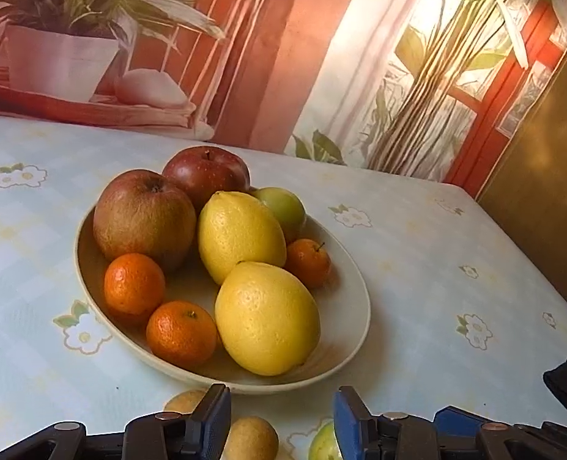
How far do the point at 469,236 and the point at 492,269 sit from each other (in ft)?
0.198

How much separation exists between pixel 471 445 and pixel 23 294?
24.7cm

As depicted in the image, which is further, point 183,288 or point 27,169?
point 27,169

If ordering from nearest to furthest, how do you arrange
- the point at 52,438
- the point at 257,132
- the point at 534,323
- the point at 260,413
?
the point at 52,438
the point at 260,413
the point at 534,323
the point at 257,132

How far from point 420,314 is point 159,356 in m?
0.227

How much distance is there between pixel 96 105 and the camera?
19.97 inches

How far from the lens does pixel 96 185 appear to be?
0.348 metres

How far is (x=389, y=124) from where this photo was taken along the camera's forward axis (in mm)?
661

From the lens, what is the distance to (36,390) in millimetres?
194

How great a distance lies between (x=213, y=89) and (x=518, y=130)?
1.718 feet

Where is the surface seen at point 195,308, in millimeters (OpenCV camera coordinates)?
(-46, 40, 234)

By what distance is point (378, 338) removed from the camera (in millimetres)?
320

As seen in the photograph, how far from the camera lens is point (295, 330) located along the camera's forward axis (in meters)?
0.223

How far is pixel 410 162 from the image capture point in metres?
0.711

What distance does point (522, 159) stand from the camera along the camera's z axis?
2.417 ft

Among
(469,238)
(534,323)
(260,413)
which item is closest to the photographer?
(260,413)

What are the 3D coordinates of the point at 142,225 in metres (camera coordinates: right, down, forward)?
(-0.079, -0.004, 0.249)

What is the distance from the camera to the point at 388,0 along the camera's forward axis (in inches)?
20.97

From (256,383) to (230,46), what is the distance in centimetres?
41.8

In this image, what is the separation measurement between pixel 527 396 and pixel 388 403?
148mm

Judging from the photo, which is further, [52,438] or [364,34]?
[364,34]

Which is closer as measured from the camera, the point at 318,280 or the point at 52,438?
the point at 52,438

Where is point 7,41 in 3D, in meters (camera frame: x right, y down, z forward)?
(-0.316, -0.229, 0.428)
